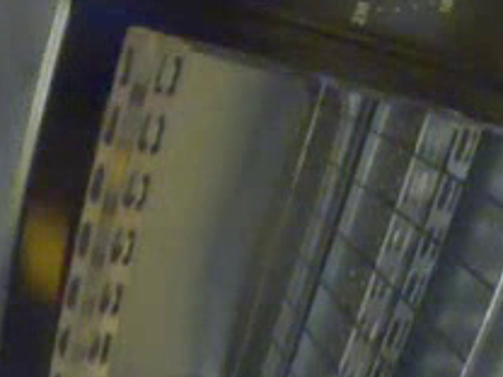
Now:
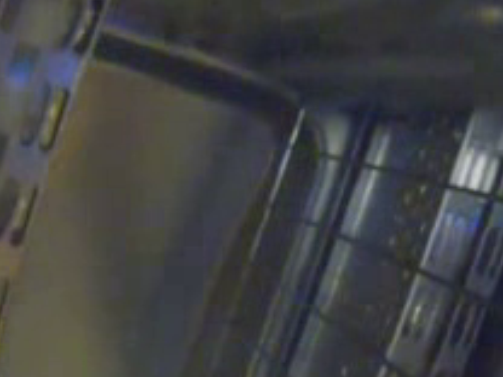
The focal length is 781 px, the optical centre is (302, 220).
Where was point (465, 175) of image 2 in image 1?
[424, 144]
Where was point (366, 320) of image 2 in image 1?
[364, 240]
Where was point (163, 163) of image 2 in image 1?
[232, 115]
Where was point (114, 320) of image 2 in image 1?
[202, 233]
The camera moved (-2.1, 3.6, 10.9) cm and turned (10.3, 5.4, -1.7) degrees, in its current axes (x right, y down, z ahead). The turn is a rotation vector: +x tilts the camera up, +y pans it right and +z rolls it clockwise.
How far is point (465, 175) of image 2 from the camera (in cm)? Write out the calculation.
In image 1: (424, 144)
Lens distortion: too large to triangulate
Depth ≈ 19.1 cm
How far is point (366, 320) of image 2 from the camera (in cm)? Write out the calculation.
In image 1: (364, 240)
Lens distortion: too large to triangulate
Depth ≈ 21.5 cm
